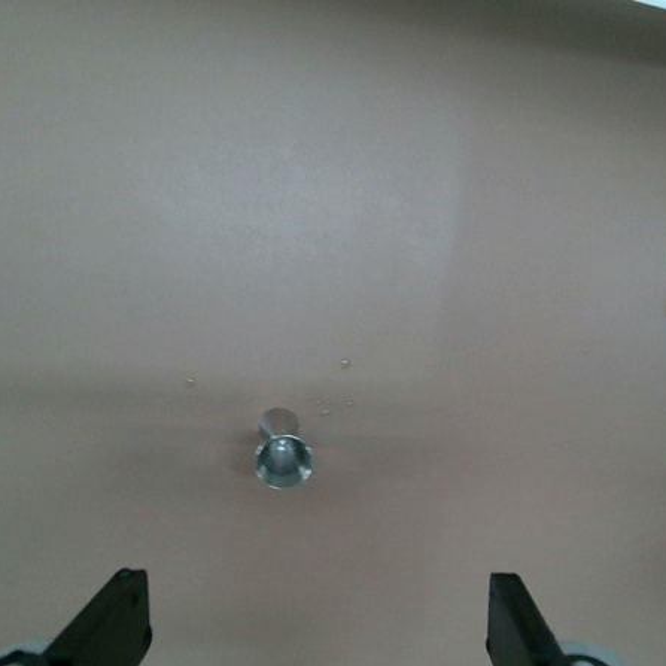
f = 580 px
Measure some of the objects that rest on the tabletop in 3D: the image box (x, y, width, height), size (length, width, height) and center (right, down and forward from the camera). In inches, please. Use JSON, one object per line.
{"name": "small metal cup", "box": [255, 408, 58, 82], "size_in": [1.8, 1.7, 4.4], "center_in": [-1.9, 4.2, 21.2]}

